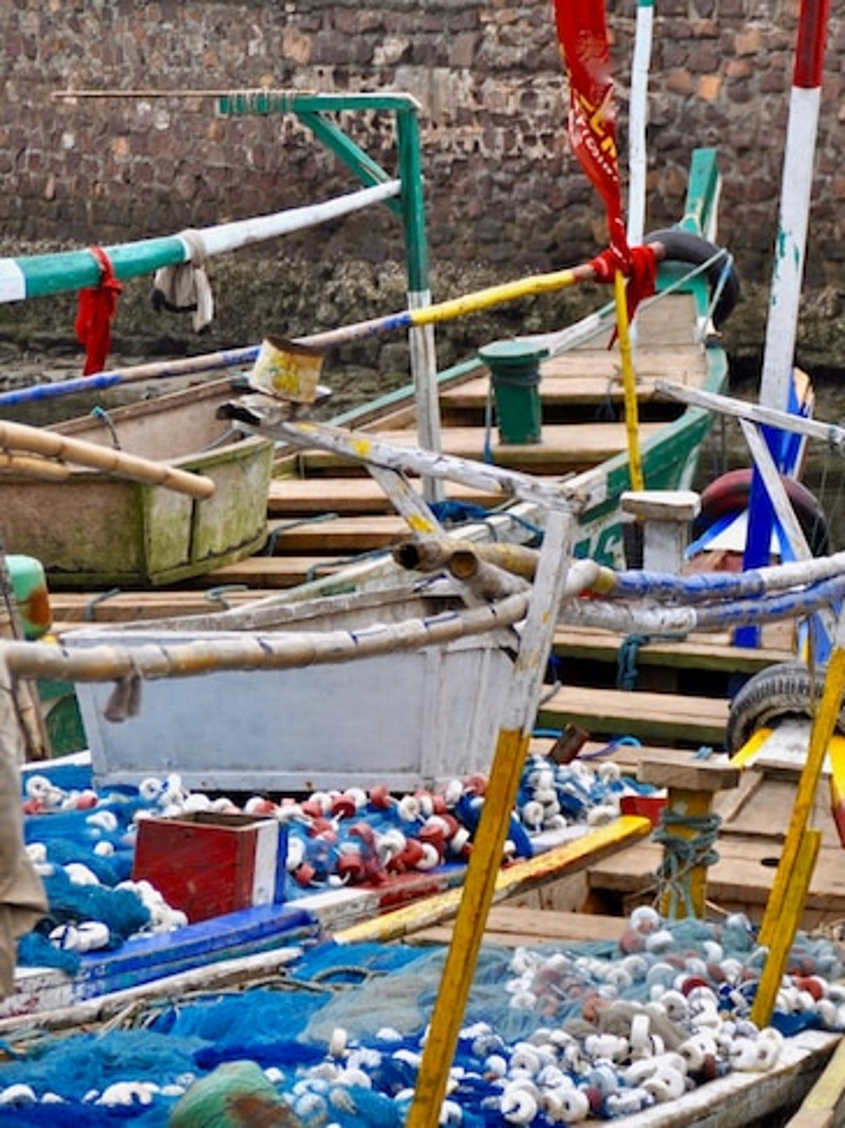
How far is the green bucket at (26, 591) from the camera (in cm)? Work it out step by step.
Endpoints: (26, 555), (32, 639)
Real span ≈ 18.4 cm
Apparent span = √((32 - 26)² + (639 - 555)²) = 84 px
Focal length ≈ 5200 px
Depth = focal length · real span / apparent span = 5200 · 18.4 / 84 = 1139.0 cm
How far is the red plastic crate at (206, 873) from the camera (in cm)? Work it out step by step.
Endpoints: (132, 869), (279, 868)
Real span ≈ 27.3 cm
Apparent span = √((279 - 132)² + (869 - 868)²) = 147 px
Depth = focal length · real span / apparent span = 5200 · 27.3 / 147 = 965.7 cm
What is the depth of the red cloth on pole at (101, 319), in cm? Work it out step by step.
Endpoints: (105, 249), (83, 375)
Real span ≈ 27.2 cm
Apparent span = √((105 - 83)² + (375 - 249)²) = 128 px
Depth = focal length · real span / apparent span = 5200 · 27.2 / 128 = 1105.0 cm
